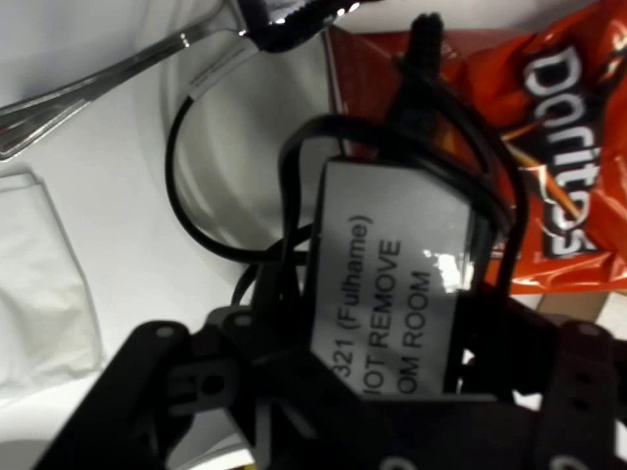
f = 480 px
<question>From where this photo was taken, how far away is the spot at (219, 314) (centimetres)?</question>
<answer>around 13.1cm</answer>
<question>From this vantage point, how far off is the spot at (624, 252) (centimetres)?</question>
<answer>around 19.1cm</answer>
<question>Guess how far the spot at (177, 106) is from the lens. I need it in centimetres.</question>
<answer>around 22.2cm</answer>
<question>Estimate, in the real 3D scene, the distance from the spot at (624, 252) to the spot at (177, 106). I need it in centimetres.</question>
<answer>around 19.6cm</answer>
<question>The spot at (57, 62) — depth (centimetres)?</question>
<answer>around 21.4cm</answer>
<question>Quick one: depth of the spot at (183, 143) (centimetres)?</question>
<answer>around 22.6cm</answer>
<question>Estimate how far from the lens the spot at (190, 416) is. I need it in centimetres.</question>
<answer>around 11.6cm</answer>
